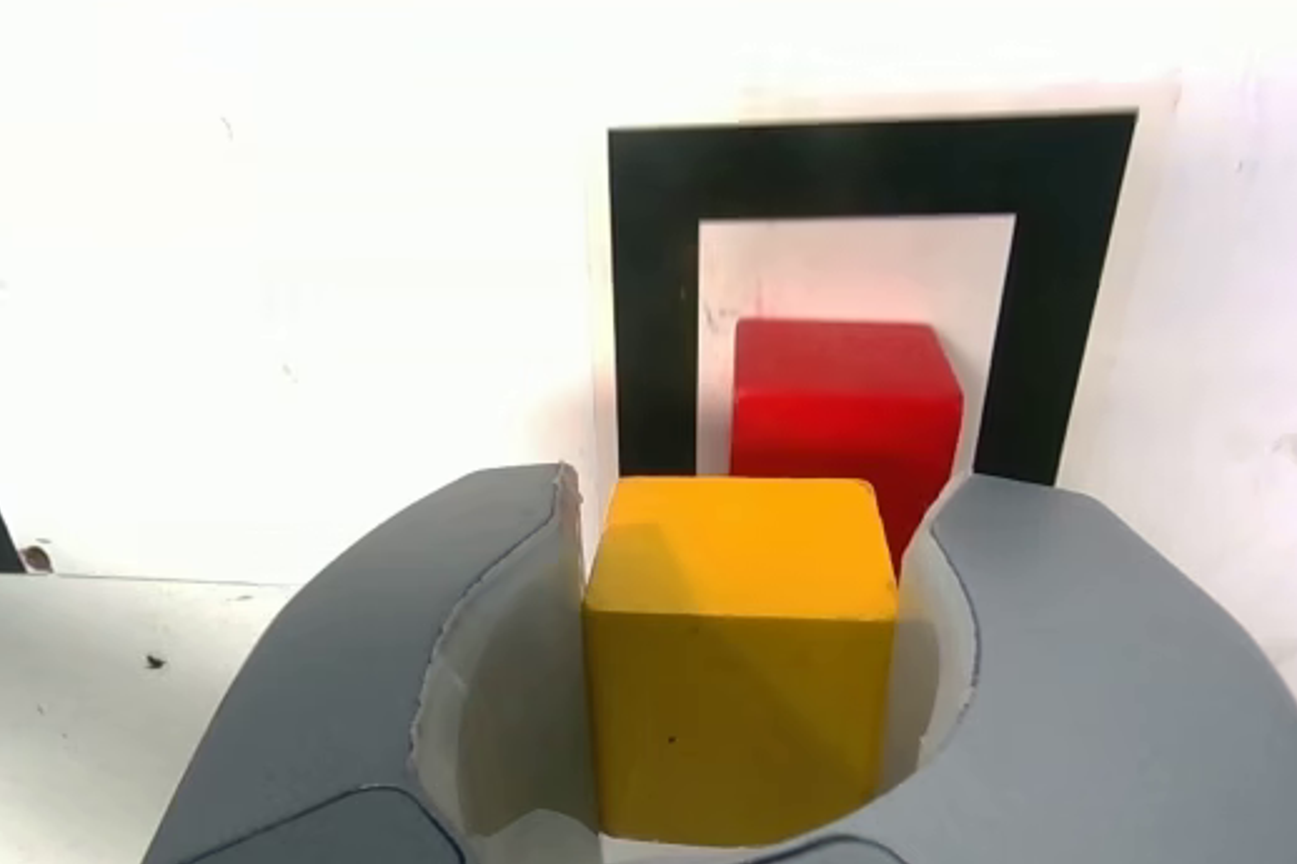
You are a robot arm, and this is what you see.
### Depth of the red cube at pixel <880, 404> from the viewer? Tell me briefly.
Approximately 0.173 m.

